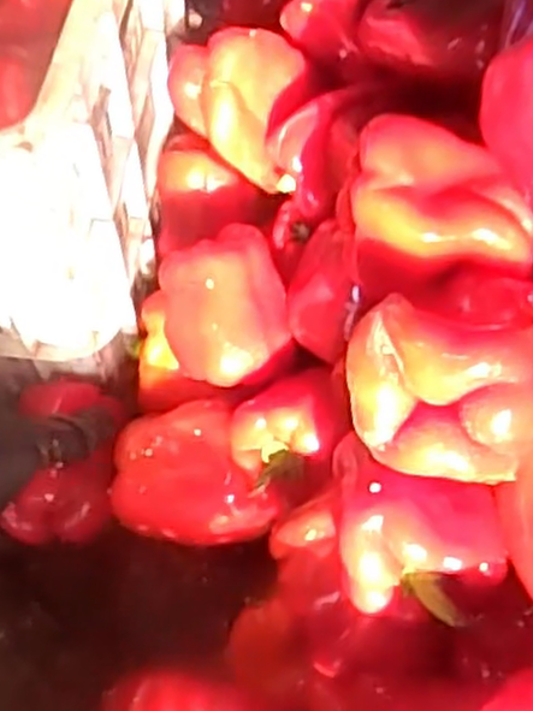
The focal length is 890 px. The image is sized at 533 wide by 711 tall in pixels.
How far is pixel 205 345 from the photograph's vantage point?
21.40 inches

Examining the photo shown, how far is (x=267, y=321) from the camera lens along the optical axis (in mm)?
546

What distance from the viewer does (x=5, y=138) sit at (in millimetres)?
409

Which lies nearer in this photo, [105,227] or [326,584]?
[326,584]

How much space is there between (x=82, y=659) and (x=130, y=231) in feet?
0.942

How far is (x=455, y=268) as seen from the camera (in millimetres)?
433

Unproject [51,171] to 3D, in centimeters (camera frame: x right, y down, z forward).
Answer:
(-10.4, -8.8, 43.9)

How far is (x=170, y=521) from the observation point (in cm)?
55.5

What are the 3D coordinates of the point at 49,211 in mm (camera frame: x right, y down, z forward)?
(-111, -73, 464)

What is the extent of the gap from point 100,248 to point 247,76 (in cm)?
15.9

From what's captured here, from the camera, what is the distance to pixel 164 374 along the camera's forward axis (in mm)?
596

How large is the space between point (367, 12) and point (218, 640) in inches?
16.69

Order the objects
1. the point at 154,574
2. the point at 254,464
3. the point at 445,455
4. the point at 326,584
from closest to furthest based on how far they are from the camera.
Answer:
1. the point at 445,455
2. the point at 326,584
3. the point at 254,464
4. the point at 154,574

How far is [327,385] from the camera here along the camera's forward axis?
0.538 meters

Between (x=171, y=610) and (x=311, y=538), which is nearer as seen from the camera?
(x=311, y=538)

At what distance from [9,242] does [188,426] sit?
0.155 meters

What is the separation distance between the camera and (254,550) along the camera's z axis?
1.992 feet

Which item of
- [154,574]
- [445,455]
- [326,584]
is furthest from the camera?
[154,574]

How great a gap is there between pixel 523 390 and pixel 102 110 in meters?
0.296

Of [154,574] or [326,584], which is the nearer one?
[326,584]

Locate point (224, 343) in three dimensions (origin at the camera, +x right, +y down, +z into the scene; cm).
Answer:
(-2.5, -0.7, 53.9)

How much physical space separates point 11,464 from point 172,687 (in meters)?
0.165

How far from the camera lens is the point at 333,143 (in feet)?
1.806
